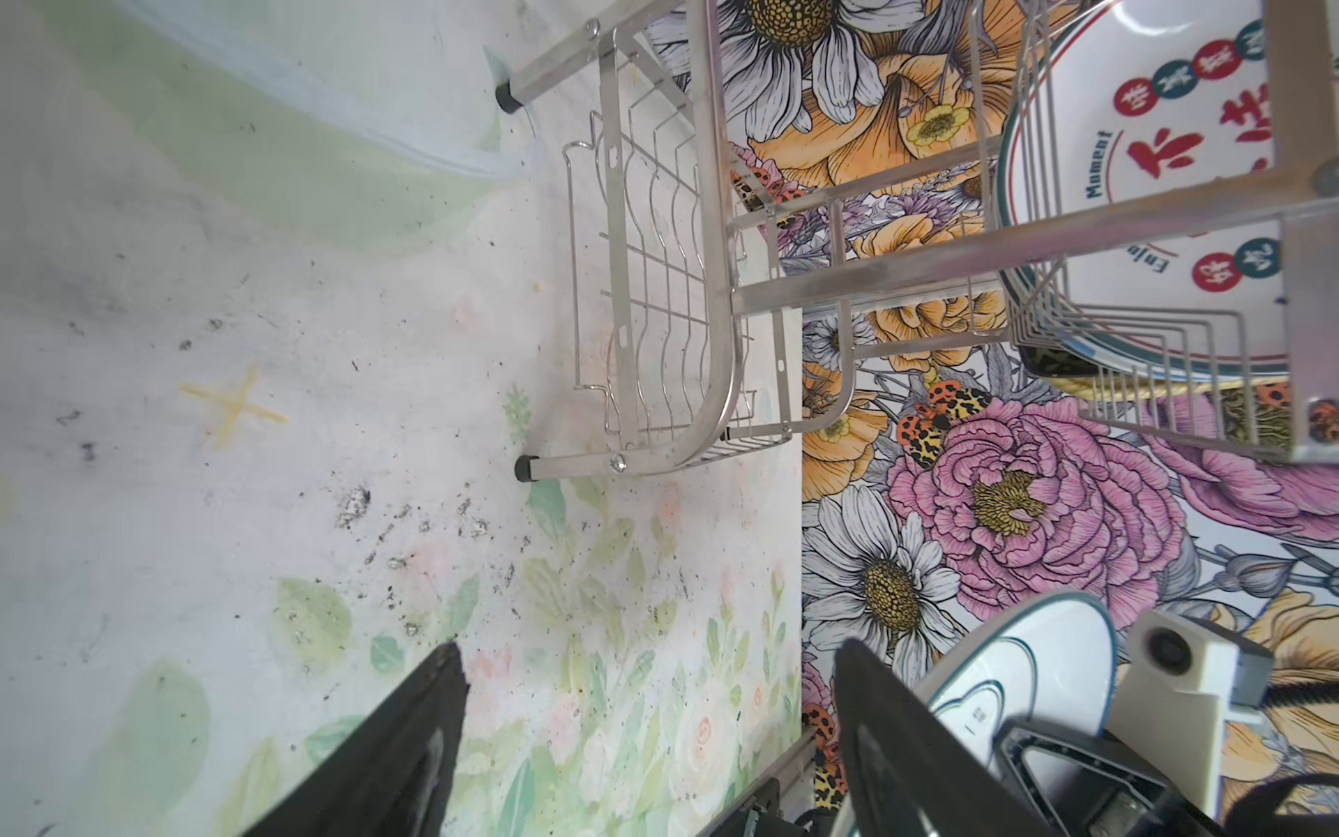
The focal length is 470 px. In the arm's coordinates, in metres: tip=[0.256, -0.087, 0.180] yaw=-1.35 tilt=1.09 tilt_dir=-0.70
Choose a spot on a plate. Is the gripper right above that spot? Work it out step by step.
Plate: at (1160, 79)
Spot straight below the gripper: (291, 562)
Gap right in the picture ≈ 0.247 m
Gap up in the picture ≈ 0.218 m
Picture right, in the arm's axes = (cos(yaw), sin(yaw)) = (cos(-1.35), sin(-1.35)) = (0.219, -0.976)
Picture up, in the arm's axes = (-sin(yaw), cos(yaw)) = (0.976, 0.219)
Move = gap right × picture right + gap up × picture up = 0.247 × (0.219, -0.976) + 0.218 × (0.976, 0.219) = (0.267, -0.193) m
Goal = tip + move = (0.256, -0.087) + (0.267, -0.193) = (0.523, -0.280) m
Length of the move = √(0.267² + (-0.193)²) = 0.329 m
Lined up (within 0.02 m)? 0.329 ≥ 0.02, so no
